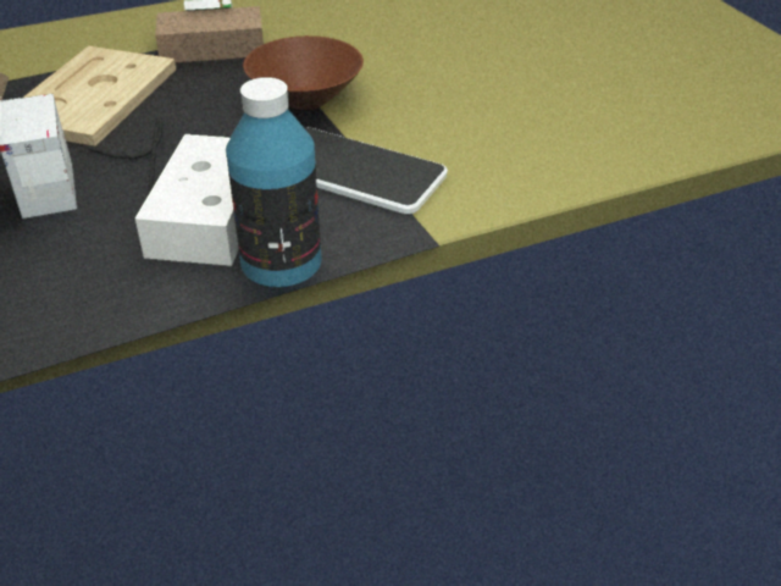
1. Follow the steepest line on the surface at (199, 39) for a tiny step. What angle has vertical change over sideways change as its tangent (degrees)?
~90°
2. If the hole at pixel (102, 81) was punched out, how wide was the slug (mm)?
~28 mm
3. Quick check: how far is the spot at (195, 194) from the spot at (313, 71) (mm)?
~259 mm
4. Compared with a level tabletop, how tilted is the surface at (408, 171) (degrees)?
~0°
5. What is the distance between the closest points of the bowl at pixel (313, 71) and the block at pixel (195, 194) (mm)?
~83 mm
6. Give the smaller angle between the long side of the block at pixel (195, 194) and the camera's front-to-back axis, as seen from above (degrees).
~8°
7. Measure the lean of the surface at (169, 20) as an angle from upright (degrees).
~90°
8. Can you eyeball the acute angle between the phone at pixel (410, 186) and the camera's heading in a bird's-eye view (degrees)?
~62°
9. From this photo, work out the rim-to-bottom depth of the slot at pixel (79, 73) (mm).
~3 mm
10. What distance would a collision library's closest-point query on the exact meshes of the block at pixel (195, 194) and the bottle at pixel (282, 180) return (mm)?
~5 mm
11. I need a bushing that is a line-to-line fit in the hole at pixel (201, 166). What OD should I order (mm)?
~16 mm
